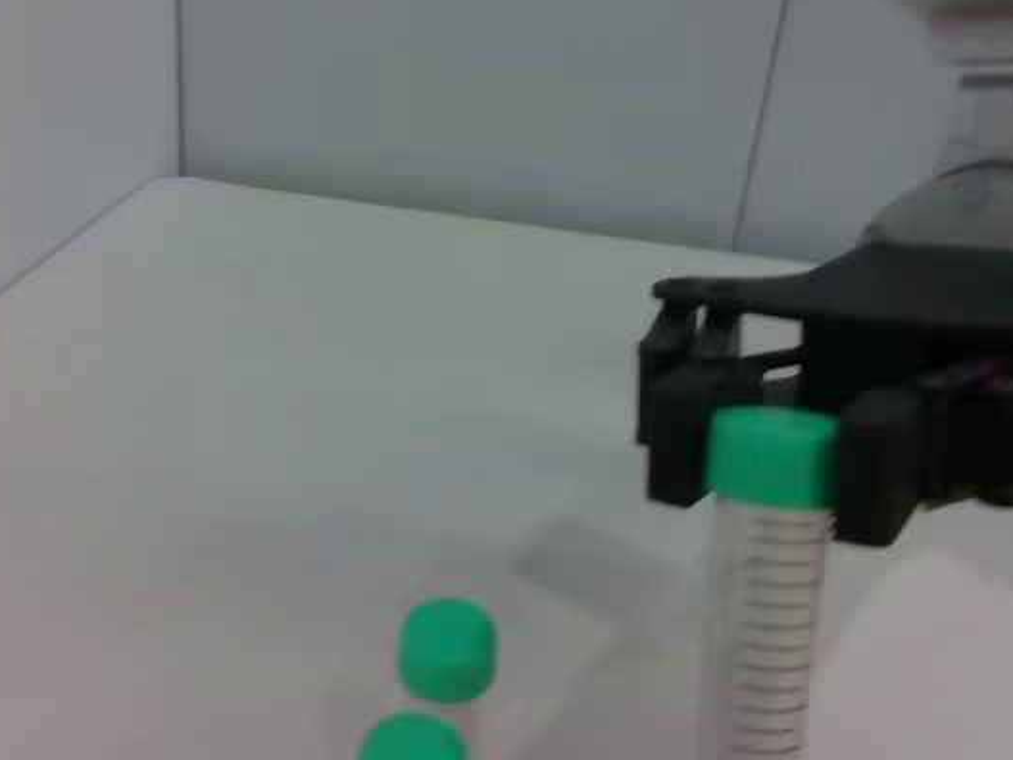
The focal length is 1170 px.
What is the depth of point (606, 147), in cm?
75.9
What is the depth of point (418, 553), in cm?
45.8
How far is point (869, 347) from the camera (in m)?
0.27
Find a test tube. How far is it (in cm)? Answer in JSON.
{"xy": [446, 645], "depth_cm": 24.2}
